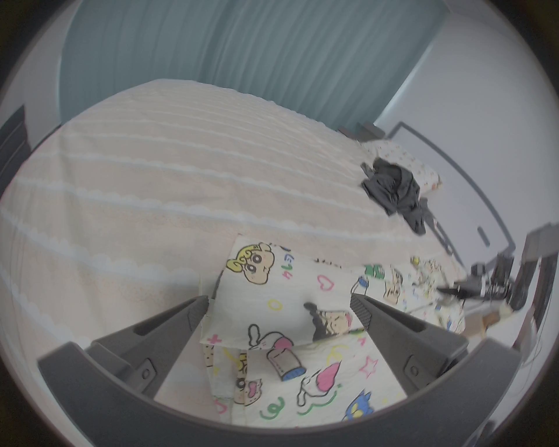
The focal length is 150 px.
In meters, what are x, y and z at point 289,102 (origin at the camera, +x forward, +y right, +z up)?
(1.096, 0.099, 1.053)

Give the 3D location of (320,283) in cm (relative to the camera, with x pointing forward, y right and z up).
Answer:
(15.6, 4.7, -6.6)

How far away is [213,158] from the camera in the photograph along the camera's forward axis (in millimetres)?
232

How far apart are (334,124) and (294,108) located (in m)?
0.547

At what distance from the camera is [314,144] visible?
19.96 inches

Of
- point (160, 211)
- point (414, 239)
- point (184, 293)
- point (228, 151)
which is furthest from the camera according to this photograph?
point (414, 239)

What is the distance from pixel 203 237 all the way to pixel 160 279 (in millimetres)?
58

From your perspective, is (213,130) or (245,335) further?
(213,130)

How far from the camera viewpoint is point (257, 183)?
0.233m

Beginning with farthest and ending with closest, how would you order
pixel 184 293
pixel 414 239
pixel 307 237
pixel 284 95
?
1. pixel 284 95
2. pixel 414 239
3. pixel 307 237
4. pixel 184 293

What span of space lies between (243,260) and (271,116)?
2.137 ft

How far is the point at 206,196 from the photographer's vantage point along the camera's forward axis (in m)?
0.178

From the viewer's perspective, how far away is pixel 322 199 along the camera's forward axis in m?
0.281

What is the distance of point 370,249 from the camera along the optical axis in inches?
9.71

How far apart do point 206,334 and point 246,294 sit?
41 millimetres

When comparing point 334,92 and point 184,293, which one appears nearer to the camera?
point 184,293

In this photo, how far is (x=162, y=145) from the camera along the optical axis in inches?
8.05

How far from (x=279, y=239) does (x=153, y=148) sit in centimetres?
25.6

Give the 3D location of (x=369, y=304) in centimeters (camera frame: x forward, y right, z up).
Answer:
(7.3, 5.2, -4.7)

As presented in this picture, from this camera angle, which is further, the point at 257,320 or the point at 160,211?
the point at 160,211

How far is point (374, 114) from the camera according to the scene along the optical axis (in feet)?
4.296

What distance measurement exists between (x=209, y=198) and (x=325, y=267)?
16.9cm

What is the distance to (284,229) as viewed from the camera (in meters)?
0.196
